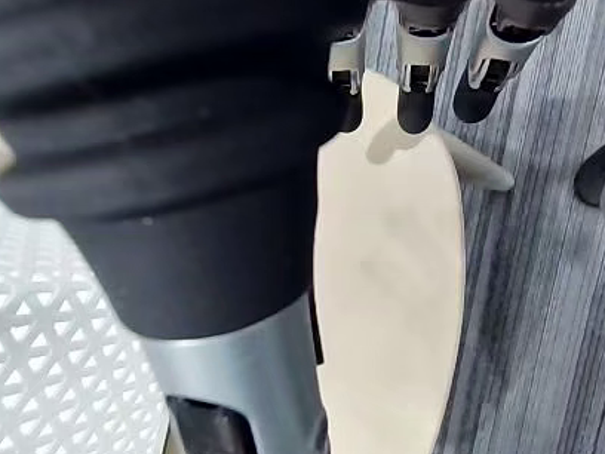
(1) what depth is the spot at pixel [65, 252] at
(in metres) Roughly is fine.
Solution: Somewhere near 0.22 metres.
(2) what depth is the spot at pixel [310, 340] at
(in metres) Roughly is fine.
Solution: Somewhere near 0.07 metres.
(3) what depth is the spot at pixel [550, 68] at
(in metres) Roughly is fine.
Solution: Somewhere near 0.54 metres.
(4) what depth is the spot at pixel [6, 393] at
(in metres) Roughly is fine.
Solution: Somewhere near 0.18 metres.
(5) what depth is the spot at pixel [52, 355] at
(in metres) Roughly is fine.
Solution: Somewhere near 0.19 metres.
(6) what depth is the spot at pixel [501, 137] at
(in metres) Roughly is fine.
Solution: Somewhere near 0.57 metres.
